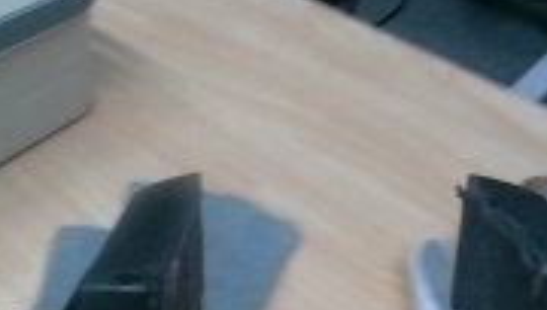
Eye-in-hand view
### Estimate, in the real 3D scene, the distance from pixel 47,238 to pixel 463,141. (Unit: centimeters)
25.3 cm

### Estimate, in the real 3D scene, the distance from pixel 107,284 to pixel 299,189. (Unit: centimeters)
30.3 cm

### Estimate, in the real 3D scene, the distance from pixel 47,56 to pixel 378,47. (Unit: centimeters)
24.1 cm

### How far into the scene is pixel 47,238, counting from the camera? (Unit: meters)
0.329 m

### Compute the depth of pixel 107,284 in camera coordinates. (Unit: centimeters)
7.0 cm

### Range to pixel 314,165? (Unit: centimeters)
38.6 cm

